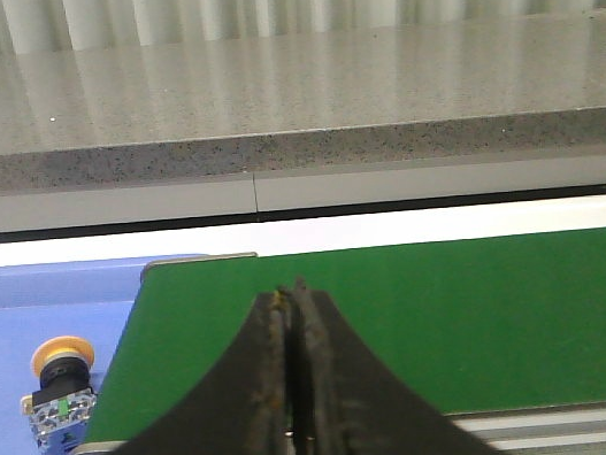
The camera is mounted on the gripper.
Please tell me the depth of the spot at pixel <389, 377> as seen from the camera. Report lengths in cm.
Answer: The depth is 8.4 centimeters.
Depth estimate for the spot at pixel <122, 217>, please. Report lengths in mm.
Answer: The depth is 581 millimeters.
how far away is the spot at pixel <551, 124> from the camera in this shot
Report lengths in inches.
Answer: The camera is 21.8 inches from the spot at pixel <551, 124>.
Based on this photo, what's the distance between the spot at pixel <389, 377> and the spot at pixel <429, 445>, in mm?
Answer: Roughly 17 millimeters in a straight line.
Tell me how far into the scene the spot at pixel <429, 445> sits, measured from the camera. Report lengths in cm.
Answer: Approximately 6.7 centimeters.
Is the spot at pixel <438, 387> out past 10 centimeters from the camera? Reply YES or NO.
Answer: YES
